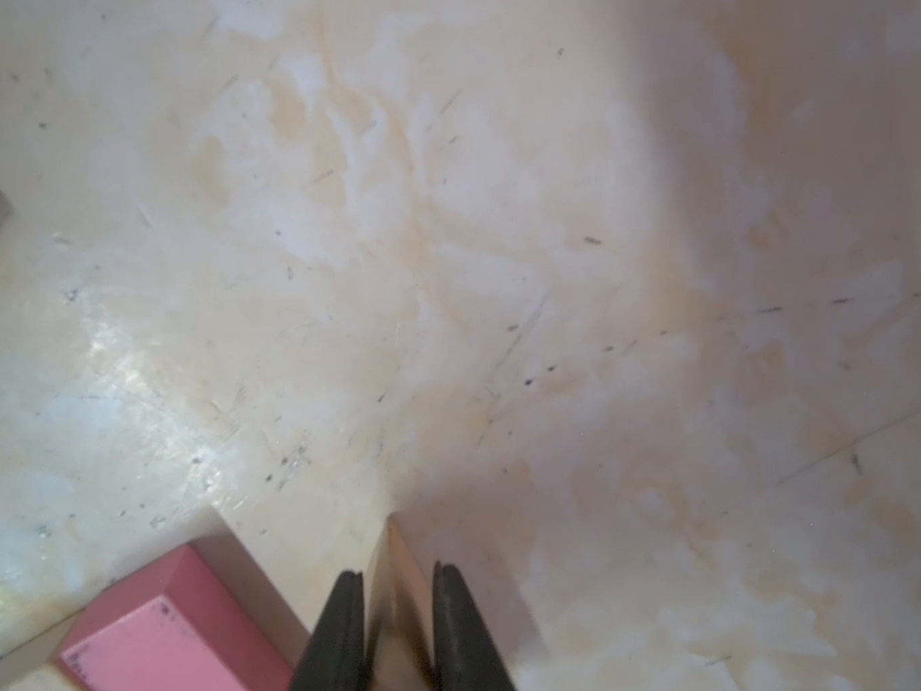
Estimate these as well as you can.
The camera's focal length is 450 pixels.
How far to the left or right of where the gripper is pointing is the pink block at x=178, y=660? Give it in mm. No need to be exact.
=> left: 50 mm
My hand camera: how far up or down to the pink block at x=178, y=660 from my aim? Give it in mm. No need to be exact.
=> down: 19 mm
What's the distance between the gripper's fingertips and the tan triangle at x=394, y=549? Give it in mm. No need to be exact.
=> around 18 mm
